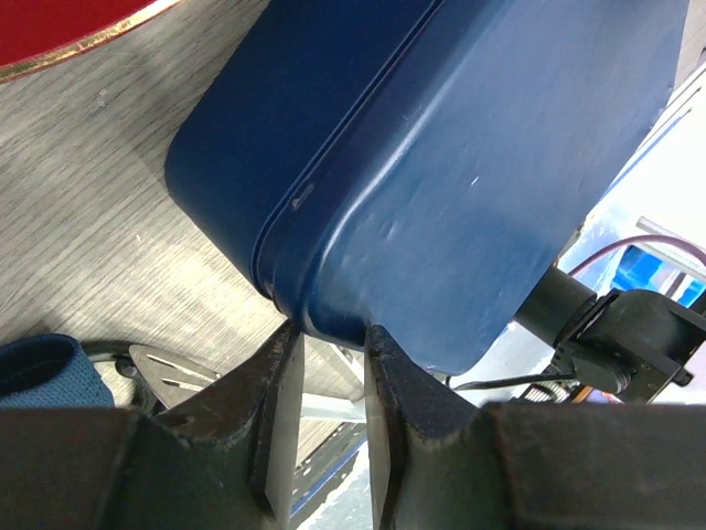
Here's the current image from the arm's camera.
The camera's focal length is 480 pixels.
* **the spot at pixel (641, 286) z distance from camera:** 803 mm
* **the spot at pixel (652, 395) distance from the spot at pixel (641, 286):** 524 mm
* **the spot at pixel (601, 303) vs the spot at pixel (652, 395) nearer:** The spot at pixel (652, 395)
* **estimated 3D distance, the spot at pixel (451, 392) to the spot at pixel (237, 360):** 167 mm
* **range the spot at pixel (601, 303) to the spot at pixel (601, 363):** 66 mm
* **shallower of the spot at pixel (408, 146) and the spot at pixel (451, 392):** The spot at pixel (451, 392)
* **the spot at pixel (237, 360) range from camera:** 235 mm
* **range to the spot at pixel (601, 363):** 372 mm
